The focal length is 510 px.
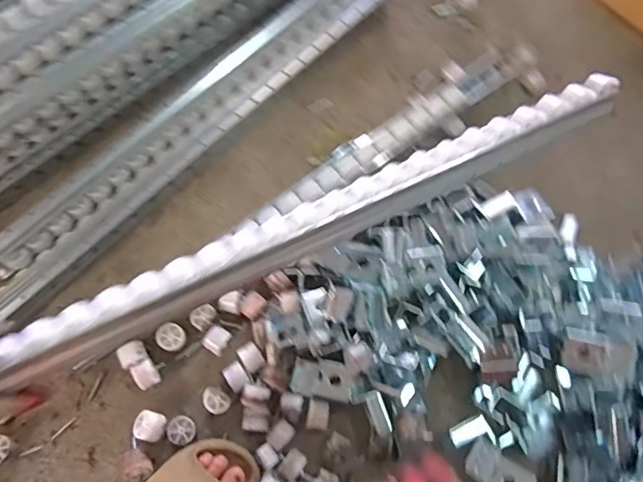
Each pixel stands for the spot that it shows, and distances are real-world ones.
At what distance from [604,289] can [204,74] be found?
2.229ft

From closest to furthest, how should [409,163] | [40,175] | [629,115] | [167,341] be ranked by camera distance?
[409,163]
[167,341]
[40,175]
[629,115]

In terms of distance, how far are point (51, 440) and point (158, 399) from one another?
0.464 ft

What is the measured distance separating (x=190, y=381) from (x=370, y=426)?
25.3 cm

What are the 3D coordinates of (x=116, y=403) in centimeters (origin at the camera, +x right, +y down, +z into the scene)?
(-27.5, 21.8, 67.3)

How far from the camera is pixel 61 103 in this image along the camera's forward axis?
74.3 cm

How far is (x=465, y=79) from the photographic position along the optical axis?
861mm

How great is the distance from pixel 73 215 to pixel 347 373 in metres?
0.45

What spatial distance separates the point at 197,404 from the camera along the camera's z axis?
2.210 ft

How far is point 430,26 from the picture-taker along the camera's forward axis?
0.96 m

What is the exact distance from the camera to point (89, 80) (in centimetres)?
75.6

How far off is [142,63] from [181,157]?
17.1 centimetres

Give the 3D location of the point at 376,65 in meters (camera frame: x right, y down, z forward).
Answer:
(0.095, -0.305, 0.911)

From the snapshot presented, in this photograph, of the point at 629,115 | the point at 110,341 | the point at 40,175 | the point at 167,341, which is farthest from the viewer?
the point at 629,115

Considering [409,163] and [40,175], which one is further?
[40,175]

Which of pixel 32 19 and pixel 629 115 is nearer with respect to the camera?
pixel 32 19

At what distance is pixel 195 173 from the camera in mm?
797

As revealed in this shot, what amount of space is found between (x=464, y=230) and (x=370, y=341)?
0.20m

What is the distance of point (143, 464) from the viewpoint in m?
0.61

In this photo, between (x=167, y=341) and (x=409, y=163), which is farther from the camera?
(x=167, y=341)

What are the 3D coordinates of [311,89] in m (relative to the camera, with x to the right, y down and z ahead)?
(-0.017, -0.248, 0.857)

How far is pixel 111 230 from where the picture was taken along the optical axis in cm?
73.5

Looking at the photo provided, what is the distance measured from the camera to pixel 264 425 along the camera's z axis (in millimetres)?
647
